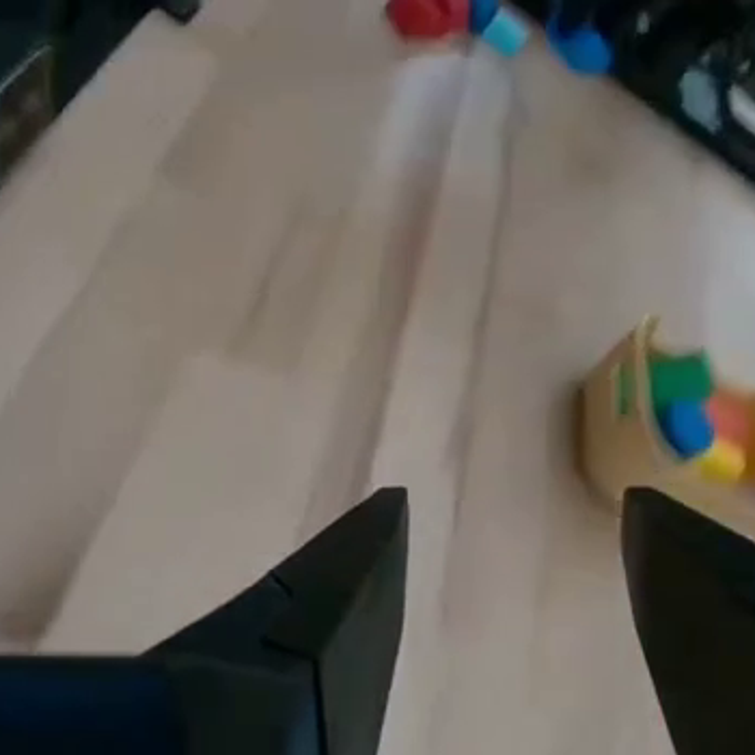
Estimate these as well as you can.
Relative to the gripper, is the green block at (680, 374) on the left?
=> no
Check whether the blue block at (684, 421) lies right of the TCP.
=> yes
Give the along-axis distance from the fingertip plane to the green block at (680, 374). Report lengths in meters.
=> 0.277 meters
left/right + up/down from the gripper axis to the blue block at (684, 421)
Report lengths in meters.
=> 0.108 meters right, 0.082 meters down
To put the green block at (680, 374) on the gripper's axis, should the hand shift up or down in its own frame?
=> down
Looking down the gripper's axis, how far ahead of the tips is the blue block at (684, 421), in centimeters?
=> 22.6 centimeters
